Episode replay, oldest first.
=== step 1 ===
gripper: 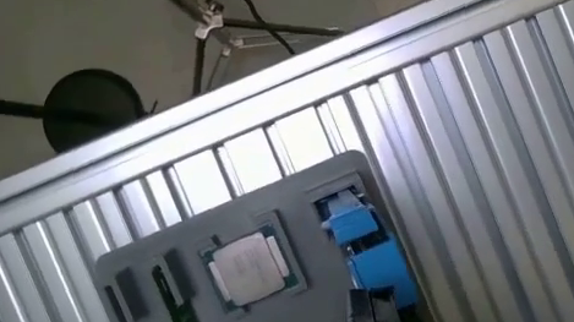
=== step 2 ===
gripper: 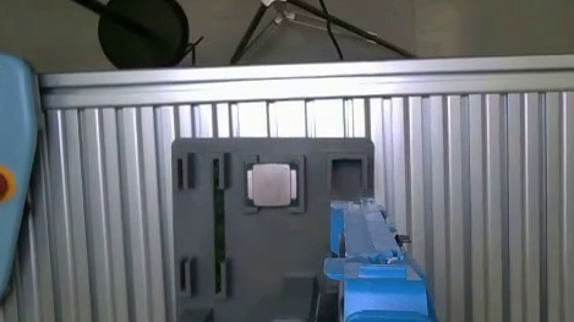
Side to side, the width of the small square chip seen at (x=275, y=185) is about 0.048 metres.
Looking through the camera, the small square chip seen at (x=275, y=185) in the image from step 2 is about 0.479 metres away.
